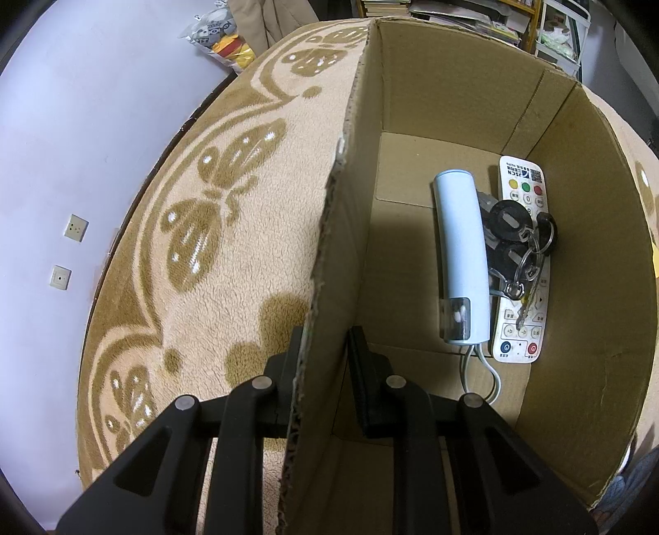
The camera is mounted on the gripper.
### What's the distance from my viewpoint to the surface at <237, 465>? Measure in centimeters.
4 cm

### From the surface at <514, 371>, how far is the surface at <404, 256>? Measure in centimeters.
11 cm

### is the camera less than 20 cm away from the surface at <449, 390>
yes

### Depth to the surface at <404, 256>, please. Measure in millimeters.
161 mm

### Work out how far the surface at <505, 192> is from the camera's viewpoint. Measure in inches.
5 in

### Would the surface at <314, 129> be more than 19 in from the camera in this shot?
no

